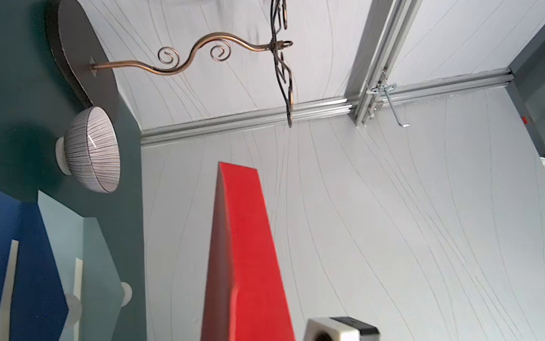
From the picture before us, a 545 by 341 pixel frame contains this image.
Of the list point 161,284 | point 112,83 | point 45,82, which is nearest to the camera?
point 45,82

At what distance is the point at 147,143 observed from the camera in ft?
3.042

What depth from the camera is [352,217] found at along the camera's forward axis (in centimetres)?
86.6

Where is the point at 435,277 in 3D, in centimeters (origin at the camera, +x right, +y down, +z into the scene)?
(34.0, 21.4, 81.6)

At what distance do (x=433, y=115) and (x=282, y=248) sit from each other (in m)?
0.500

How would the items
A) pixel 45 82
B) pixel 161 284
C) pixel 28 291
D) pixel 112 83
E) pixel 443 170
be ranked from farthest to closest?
pixel 443 170
pixel 161 284
pixel 112 83
pixel 45 82
pixel 28 291

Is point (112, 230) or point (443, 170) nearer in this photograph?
point (112, 230)

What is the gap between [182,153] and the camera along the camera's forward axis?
926mm

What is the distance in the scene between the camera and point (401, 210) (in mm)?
875

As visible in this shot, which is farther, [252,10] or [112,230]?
[252,10]

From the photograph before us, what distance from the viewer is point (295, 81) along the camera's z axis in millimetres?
877

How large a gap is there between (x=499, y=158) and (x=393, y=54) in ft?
1.228

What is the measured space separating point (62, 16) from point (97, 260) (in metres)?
0.322

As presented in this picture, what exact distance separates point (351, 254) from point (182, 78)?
52.1 centimetres

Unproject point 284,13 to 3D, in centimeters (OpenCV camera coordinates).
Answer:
(1.4, -22.0, 56.5)

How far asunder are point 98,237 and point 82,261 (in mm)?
37

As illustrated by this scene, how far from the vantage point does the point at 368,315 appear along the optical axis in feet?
2.555

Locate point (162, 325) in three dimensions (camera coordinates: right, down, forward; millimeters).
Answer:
(-241, 315, 757)

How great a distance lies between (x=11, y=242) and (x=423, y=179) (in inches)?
33.06

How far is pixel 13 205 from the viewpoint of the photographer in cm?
33.9

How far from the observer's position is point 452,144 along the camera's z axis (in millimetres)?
947

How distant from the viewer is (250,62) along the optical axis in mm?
790

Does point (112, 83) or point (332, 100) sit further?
point (332, 100)
